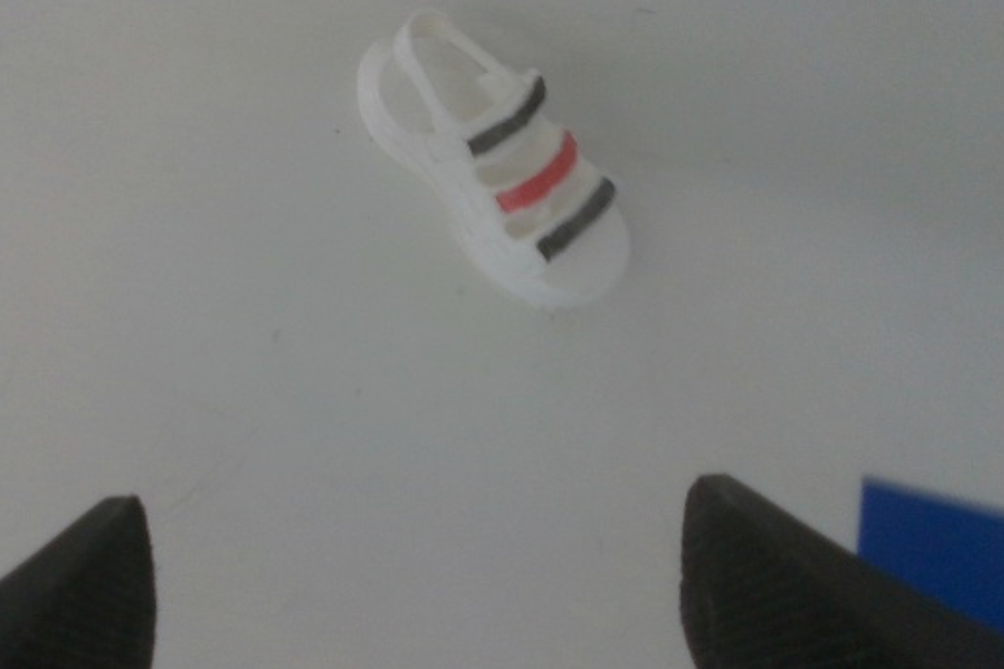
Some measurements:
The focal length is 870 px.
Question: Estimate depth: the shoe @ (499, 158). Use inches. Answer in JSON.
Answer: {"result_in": 12.2}

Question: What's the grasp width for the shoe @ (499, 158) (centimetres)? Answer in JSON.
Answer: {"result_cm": 5.0}

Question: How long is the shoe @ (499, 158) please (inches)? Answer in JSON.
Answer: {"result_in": 5.0}

